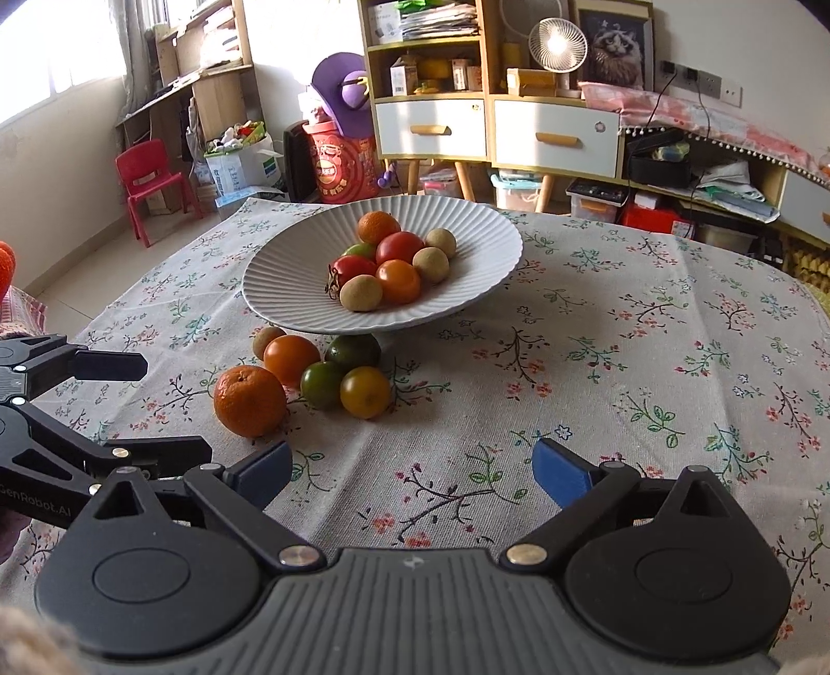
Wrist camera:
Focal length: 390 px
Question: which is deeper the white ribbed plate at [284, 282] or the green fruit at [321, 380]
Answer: The white ribbed plate.

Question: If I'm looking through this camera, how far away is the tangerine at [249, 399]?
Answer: The tangerine at [249, 399] sits about 191mm away.

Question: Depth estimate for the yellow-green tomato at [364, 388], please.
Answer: Estimated at 198mm.

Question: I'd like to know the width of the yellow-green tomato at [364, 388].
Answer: About 27mm, judging by the image.

